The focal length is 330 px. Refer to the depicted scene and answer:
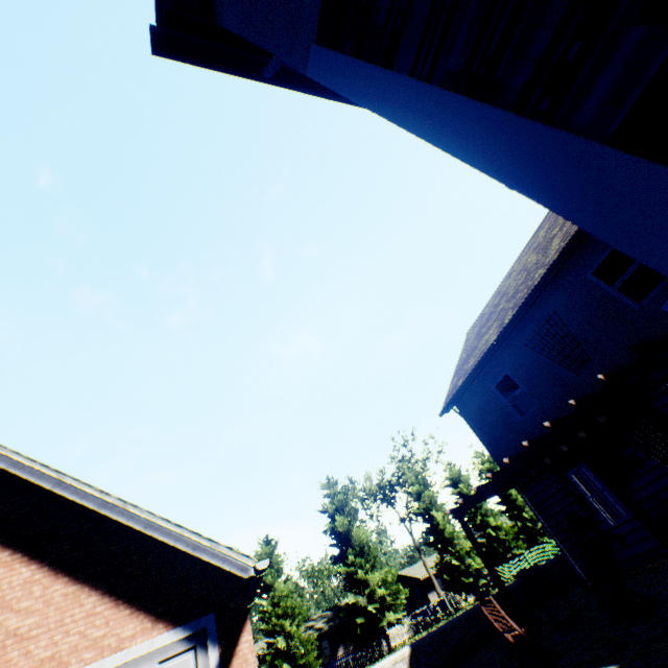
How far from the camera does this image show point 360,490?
5241 cm

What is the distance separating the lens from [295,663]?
24.5m

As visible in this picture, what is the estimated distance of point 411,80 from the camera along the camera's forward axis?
1017 millimetres

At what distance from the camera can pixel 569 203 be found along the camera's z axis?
2.14 feet

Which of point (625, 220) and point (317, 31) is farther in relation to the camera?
point (317, 31)

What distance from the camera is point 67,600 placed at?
19.6 feet

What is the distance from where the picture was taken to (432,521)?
34188 millimetres

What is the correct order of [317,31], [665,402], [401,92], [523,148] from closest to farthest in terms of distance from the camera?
[523,148]
[401,92]
[317,31]
[665,402]

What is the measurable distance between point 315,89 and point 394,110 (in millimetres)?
4345

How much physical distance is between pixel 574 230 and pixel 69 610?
47.4ft

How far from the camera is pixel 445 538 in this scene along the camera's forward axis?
1267 inches

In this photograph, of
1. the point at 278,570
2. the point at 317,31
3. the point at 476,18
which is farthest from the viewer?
the point at 278,570

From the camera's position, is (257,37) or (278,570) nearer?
(257,37)

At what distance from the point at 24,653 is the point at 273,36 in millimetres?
9047

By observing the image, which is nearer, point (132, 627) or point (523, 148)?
point (523, 148)

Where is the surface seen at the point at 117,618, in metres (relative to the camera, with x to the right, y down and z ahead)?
(-3.86, 5.07, 5.95)

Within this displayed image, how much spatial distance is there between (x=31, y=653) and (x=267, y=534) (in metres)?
26.6

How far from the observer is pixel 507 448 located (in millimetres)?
12242

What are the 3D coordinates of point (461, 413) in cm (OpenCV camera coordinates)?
(539, 337, 1409)

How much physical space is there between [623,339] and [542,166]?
1092 cm

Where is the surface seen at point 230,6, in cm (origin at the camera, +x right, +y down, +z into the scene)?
(-97, -305, 311)

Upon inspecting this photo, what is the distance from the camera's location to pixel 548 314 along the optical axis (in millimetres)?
10523

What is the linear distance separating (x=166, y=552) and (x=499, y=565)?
38569 millimetres
